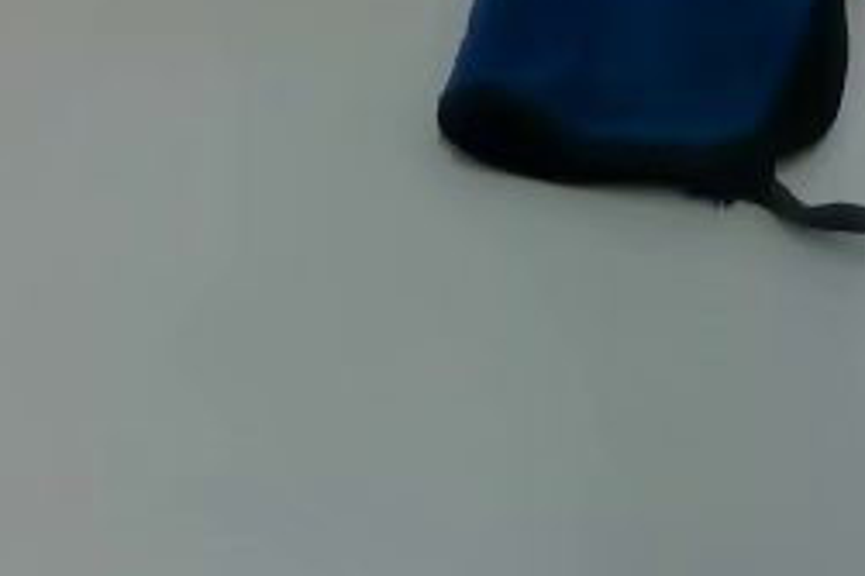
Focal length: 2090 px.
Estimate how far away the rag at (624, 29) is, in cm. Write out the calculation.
Physical span ~ 11.1 cm
Edge pixels: (475, 1), (847, 71)
Span in the image = sqrt((847 - 475)**2 + (71 - 1)**2) = 379 px
Depth = focal length * physical span / span in the image = 2090 * 11.1 / 379 = 61.2 cm
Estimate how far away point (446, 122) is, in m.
0.60
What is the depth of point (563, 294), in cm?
57.4
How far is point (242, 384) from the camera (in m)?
0.56
